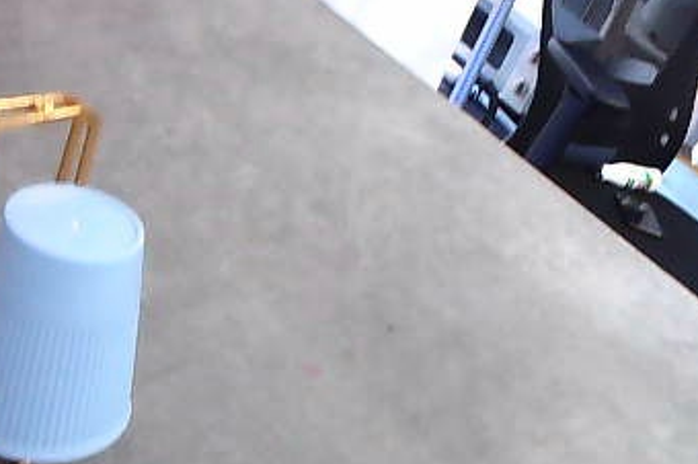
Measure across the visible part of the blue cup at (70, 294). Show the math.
True size ≈ 12.5 cm
Edge pixels: (19, 458), (102, 193)
Size in the image = √((102 - 19)² + (458 - 193)²) = 278 px
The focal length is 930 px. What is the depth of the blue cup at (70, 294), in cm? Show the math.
Distance from the camera = focal length × true size / size in the image = 930 × 12.5 / 278 = 41.8 cm
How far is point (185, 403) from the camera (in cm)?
55.2
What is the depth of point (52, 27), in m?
0.771
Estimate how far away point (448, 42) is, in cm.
166.4
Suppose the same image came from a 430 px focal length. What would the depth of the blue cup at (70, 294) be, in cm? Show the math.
Distance from the camera = focal length × true size / size in the image = 430 × 12.5 / 278 = 19.3 cm
